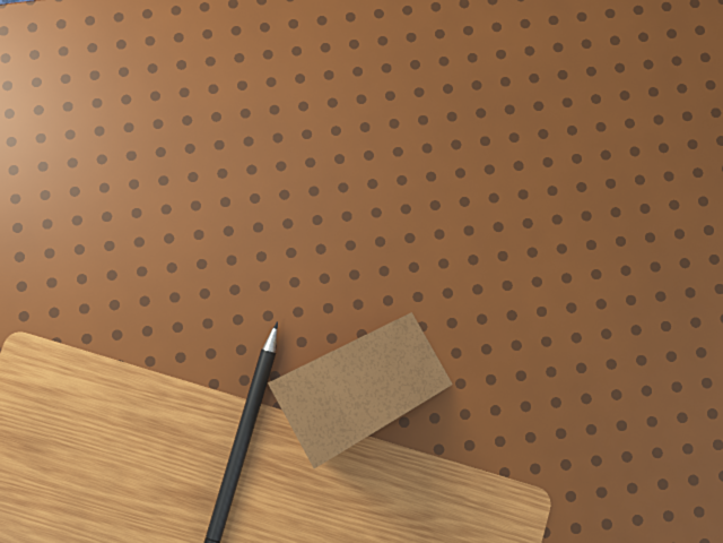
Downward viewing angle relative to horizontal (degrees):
82
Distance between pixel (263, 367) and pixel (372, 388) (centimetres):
7
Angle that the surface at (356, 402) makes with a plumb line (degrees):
51
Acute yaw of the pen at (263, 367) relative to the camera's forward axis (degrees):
15
